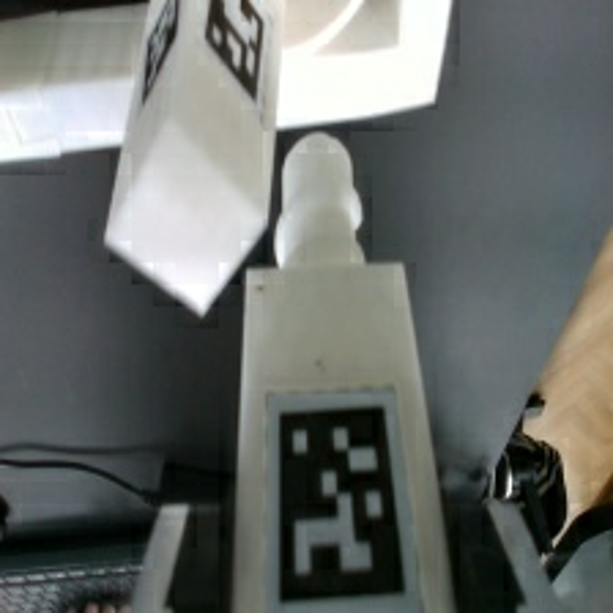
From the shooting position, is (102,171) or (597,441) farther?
(597,441)

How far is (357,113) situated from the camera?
20.0 cm

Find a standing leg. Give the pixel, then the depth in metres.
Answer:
(198,138), 0.123 metres

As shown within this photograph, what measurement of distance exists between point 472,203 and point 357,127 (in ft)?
0.290

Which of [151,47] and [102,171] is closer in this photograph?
[151,47]

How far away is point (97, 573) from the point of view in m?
0.476

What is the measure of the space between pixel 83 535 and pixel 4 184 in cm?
30.9

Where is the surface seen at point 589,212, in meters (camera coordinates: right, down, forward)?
(0.188, -0.034, 0.292)

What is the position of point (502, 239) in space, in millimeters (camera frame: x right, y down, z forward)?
(131, -24, 298)

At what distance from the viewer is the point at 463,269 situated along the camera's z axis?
0.310 meters

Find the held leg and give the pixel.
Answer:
(324,411)

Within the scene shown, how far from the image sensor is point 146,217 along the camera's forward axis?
13.1 cm

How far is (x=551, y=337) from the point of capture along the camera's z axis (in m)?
0.365

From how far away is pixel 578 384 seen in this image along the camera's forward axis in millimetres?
2003

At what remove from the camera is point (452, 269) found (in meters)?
0.309

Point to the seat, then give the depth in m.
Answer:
(370, 42), 0.188 m

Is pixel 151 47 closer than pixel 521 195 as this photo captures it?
Yes

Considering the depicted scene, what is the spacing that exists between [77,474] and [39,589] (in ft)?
0.481

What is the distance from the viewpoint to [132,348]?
12.69 inches

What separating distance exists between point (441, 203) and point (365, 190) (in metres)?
0.052
